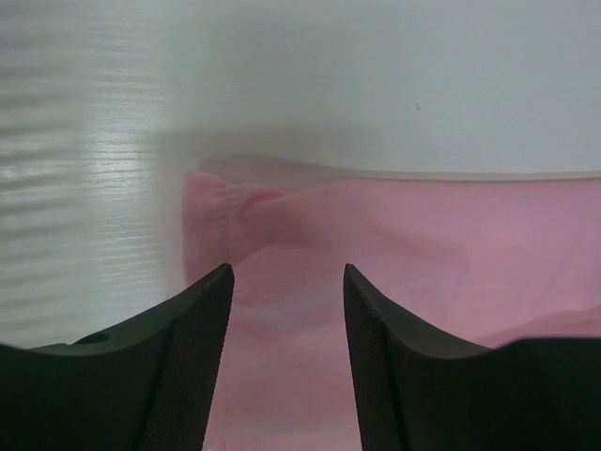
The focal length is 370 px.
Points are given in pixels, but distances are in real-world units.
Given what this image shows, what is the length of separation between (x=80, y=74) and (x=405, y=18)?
0.145 m

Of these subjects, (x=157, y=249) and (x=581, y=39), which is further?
(x=581, y=39)

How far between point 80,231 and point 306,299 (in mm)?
114

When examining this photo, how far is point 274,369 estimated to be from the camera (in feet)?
0.675

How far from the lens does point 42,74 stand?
5.65 inches

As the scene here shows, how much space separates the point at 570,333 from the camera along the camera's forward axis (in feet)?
0.839

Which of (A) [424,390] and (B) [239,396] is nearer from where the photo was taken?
(A) [424,390]

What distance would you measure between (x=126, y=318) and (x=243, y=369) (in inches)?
2.65

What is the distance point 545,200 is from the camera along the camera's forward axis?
0.223 metres

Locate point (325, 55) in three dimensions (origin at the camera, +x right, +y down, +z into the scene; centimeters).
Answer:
(1.1, -7.9, 16.9)

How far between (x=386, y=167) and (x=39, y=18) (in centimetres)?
16.0

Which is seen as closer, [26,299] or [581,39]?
[26,299]

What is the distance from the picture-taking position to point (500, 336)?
9.49 inches

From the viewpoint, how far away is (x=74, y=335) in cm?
17.4

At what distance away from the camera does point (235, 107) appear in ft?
0.540

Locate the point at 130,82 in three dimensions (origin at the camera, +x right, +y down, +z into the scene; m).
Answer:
(-0.070, -0.061, 0.152)

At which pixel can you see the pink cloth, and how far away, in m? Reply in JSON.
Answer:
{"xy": [423, 244], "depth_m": 0.209}

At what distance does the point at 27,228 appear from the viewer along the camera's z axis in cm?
15.7
